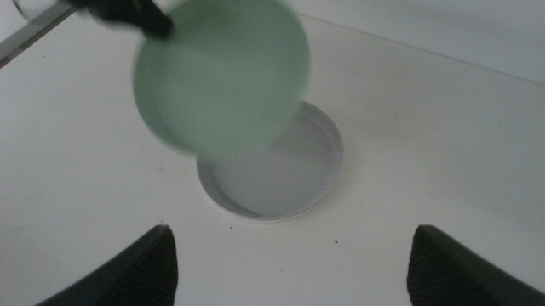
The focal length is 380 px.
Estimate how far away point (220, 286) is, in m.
0.41
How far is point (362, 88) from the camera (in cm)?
55.2
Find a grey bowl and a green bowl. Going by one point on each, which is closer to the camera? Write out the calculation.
Grey bowl: pixel (281, 178), depth ~ 47.7 cm
Green bowl: pixel (220, 81), depth ~ 40.8 cm
Depths: 40.8 < 47.7
Closer to the camera: green bowl
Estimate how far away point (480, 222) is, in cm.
43.0
